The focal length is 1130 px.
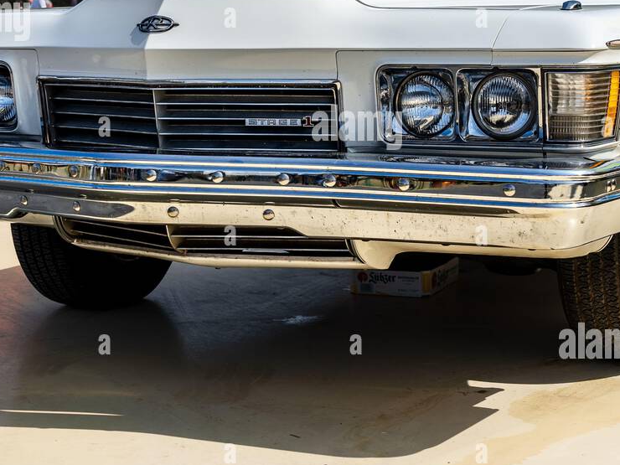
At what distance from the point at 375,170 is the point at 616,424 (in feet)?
3.04

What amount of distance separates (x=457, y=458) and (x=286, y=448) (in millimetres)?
422

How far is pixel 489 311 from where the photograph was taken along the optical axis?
13.6 feet

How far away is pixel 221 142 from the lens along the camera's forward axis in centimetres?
298

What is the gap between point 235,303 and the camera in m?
4.41

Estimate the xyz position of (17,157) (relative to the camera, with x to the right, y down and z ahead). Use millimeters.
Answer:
(-810, -210, 3153)

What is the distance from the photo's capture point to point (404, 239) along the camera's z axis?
8.99 ft

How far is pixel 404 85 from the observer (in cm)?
278

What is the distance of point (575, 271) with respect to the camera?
3085mm

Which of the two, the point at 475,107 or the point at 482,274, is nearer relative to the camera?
the point at 475,107

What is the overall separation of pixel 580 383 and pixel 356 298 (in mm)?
1317

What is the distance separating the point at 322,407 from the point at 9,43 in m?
1.36

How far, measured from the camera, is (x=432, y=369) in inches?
136

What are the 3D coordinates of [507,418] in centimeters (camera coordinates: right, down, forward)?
(52, 49, 300)

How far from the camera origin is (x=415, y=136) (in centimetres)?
279

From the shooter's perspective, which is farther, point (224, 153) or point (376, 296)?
point (376, 296)

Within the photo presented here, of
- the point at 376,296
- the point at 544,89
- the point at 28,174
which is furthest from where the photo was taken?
the point at 376,296

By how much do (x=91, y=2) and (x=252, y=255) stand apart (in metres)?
0.87

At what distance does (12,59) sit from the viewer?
3.26 metres

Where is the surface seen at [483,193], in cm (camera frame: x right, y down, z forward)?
(40, -9, 262)

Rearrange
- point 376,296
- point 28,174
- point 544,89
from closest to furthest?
point 544,89 < point 28,174 < point 376,296

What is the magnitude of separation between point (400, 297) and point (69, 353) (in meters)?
1.20
